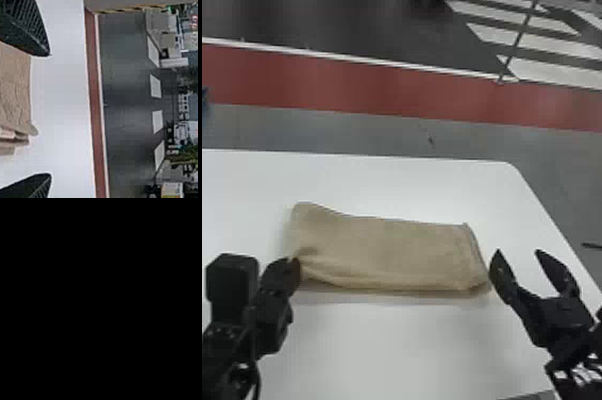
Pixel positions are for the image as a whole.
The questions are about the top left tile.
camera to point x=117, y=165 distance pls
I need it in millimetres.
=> 3687 mm
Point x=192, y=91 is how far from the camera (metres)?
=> 9.465 m
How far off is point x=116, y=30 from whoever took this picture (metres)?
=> 4.132 m
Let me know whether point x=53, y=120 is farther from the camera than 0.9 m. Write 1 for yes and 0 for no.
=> 0
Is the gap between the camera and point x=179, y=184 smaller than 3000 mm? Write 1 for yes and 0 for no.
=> 0
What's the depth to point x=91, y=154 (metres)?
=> 0.623 m
